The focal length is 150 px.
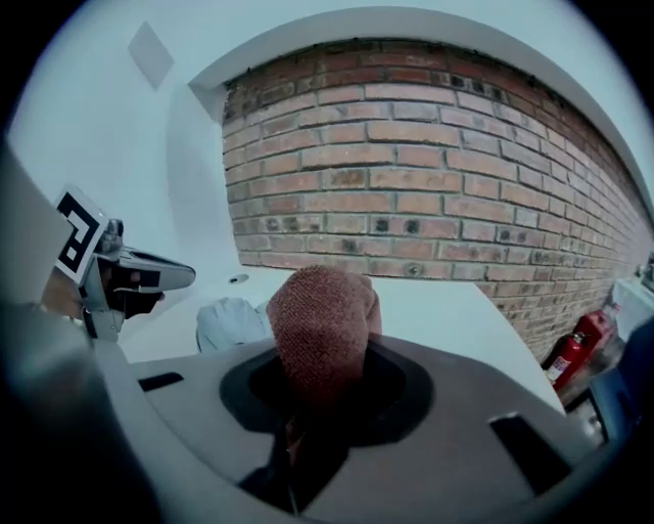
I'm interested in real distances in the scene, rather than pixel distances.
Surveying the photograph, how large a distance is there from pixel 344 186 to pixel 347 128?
0.154 m

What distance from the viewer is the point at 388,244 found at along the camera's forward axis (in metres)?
0.399

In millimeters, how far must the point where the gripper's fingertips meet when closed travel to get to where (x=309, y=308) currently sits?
48

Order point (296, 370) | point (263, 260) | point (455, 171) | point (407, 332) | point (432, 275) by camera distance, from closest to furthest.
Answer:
point (296, 370) < point (407, 332) < point (455, 171) < point (432, 275) < point (263, 260)

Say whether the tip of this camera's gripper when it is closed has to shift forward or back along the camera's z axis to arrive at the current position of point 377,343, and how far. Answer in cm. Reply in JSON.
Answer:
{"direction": "back", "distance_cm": 2.6}

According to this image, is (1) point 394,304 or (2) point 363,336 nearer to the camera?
(2) point 363,336

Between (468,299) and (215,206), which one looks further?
(215,206)

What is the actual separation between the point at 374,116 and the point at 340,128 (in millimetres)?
91

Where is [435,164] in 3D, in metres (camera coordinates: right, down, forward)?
(0.260, -0.228, 0.301)

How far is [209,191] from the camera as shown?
42.1 cm

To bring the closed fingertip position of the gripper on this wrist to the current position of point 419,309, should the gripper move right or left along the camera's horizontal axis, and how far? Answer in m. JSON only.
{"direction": "right", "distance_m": 0.204}

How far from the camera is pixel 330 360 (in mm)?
66

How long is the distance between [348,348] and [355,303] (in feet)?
0.073

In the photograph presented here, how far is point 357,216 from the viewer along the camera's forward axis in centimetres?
39.6

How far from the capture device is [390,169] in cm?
33.6

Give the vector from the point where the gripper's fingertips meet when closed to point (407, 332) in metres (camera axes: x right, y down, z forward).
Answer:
(0.150, 0.084, 0.145)

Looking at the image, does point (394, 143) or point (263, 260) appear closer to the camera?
point (394, 143)

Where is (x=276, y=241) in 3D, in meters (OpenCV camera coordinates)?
(-0.171, -0.053, 0.484)

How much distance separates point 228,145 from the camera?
41.2cm

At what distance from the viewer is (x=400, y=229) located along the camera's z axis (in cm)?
38.0

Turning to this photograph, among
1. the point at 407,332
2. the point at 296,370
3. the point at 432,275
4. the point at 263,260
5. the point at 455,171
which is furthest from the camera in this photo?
the point at 263,260

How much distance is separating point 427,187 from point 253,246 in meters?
0.558

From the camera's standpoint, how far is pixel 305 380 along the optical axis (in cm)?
6.5

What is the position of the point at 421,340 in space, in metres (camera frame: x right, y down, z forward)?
(0.162, 0.145, 0.230)

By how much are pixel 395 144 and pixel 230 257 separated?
2.093 feet

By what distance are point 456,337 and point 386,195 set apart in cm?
34.3

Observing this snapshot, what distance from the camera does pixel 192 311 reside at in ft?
1.025
